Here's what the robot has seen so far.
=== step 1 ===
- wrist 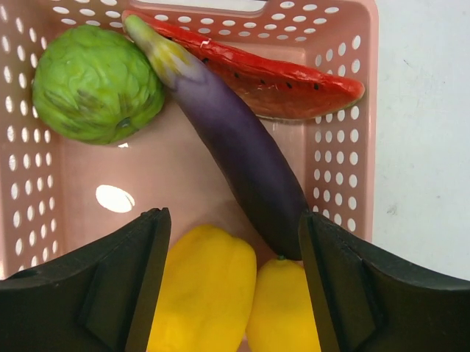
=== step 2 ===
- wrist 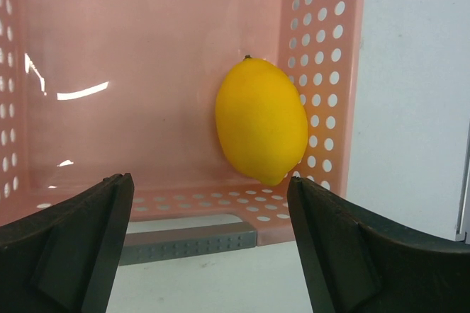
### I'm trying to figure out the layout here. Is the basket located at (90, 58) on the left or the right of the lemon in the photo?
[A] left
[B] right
A

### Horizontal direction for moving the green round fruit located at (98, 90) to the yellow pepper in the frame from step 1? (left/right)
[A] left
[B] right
B

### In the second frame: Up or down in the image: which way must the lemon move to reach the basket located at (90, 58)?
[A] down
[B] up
B

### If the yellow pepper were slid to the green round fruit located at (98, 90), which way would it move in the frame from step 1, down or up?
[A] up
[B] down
A

